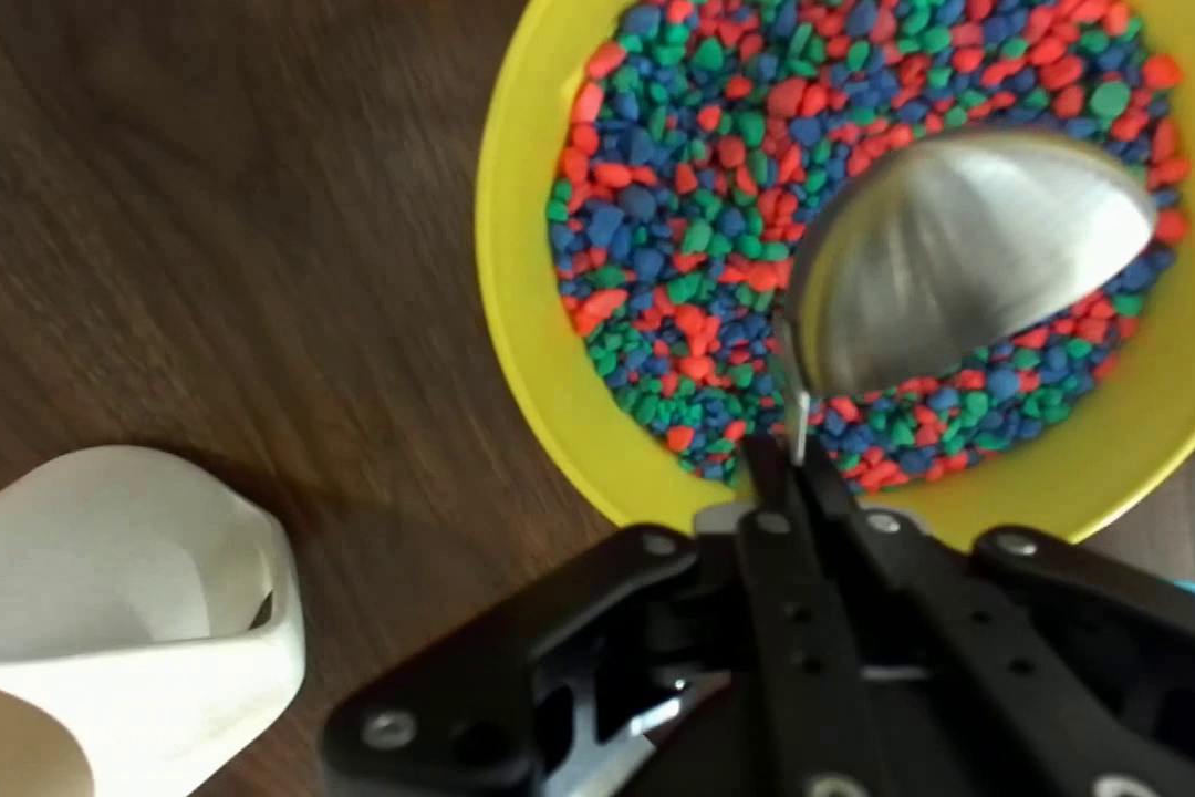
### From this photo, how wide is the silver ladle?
~3.4 centimeters

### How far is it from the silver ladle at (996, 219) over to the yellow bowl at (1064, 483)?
~10.4 centimeters

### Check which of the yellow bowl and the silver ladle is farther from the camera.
the yellow bowl

